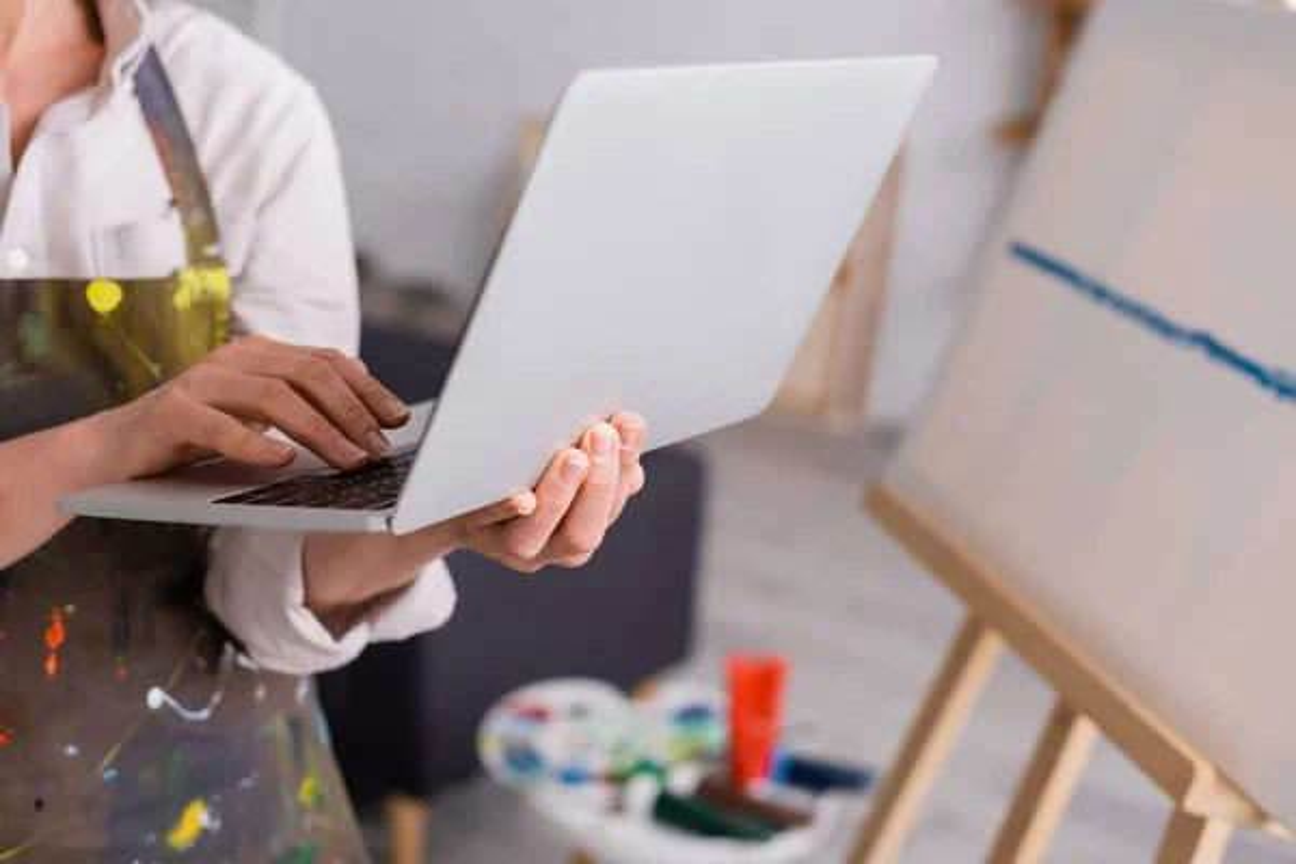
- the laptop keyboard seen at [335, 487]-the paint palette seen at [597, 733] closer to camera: the laptop keyboard
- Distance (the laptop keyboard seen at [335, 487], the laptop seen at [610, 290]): 6.3 in
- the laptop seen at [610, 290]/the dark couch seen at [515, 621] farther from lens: the dark couch
